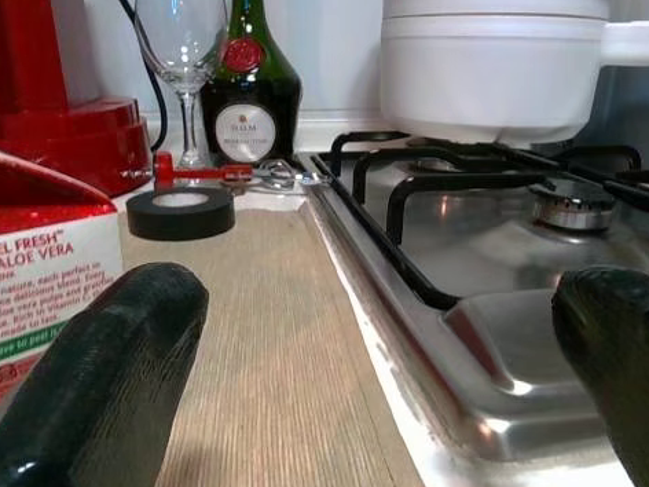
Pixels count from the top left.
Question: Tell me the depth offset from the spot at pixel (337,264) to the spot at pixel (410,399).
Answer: -12.0 cm.

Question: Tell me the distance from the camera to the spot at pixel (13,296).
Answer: 13.2 cm.

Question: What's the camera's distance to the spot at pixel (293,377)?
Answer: 19.8 cm.

